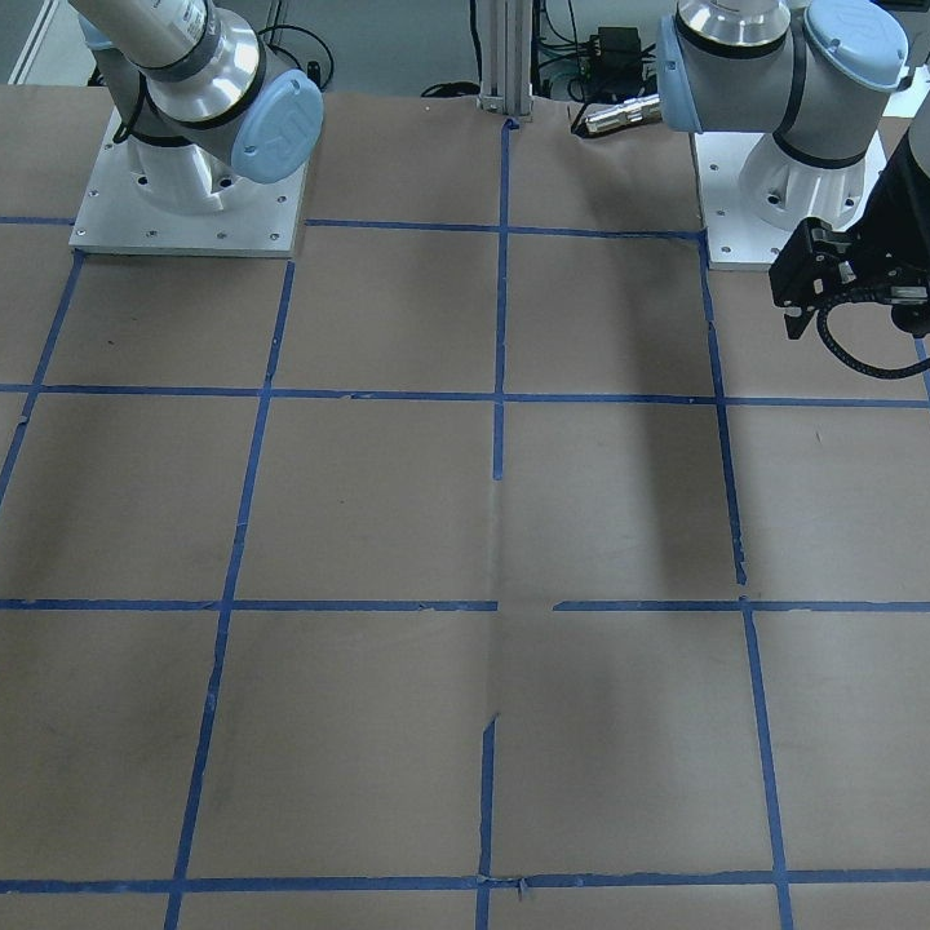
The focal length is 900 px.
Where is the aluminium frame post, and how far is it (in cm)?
(506, 26), 109.0 cm
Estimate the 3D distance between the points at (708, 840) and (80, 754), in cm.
53.9
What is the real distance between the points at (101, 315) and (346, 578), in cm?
43.3
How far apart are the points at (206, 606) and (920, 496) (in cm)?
71.7
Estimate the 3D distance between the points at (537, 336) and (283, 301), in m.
0.295
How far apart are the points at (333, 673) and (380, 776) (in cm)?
10.4
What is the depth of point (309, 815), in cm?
75.0
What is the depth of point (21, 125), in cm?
114.8
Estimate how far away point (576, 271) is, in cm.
106.3
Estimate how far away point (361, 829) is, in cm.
74.7
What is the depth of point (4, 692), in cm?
79.5
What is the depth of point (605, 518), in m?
0.906
